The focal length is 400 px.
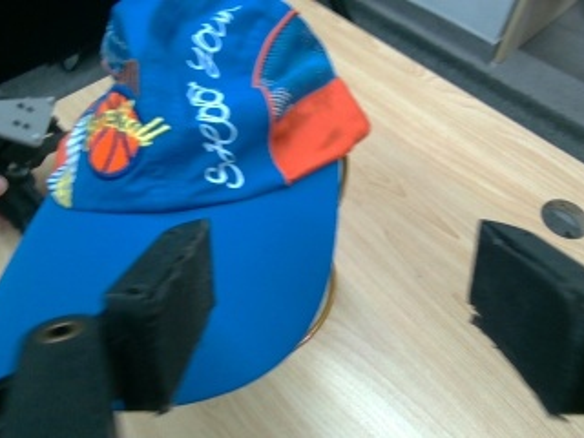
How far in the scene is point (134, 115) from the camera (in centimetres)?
14.4

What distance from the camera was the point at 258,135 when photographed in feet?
0.522

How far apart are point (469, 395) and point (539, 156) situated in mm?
294

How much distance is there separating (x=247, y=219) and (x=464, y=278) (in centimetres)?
29.4

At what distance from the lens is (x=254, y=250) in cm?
15.2

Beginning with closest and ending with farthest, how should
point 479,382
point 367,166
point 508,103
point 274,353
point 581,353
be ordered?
1. point 581,353
2. point 274,353
3. point 479,382
4. point 367,166
5. point 508,103

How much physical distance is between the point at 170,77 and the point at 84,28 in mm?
1607

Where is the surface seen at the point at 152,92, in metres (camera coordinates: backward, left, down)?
(-0.143, 0.050, -0.045)

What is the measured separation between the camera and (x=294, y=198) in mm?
166

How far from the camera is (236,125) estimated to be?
152 millimetres

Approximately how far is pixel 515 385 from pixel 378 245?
0.557ft

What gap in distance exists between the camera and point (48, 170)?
45.4 centimetres

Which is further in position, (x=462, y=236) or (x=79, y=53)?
(x=79, y=53)

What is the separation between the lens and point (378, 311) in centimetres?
36.5

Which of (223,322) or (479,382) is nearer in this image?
(223,322)

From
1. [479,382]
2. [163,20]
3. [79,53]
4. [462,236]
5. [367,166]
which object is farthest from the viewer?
[79,53]

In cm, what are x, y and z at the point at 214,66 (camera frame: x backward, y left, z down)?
(-17.5, 3.4, -6.7)

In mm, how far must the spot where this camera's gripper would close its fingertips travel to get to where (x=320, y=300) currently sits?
48

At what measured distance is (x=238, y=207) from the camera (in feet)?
0.516

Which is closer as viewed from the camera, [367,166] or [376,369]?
[376,369]

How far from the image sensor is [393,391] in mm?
328

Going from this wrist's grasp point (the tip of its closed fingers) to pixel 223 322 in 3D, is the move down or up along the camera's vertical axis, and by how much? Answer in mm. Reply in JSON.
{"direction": "down", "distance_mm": 29}

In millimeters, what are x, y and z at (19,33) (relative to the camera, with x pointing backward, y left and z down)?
(-1299, 874, -595)

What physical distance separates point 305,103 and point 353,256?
9.22 inches

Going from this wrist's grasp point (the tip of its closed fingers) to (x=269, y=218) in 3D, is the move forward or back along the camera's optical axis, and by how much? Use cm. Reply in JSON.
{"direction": "forward", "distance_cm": 4.7}

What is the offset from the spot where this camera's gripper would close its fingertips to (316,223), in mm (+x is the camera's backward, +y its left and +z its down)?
(-53, 3, -5)

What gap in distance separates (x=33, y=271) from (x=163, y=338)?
12.6 cm
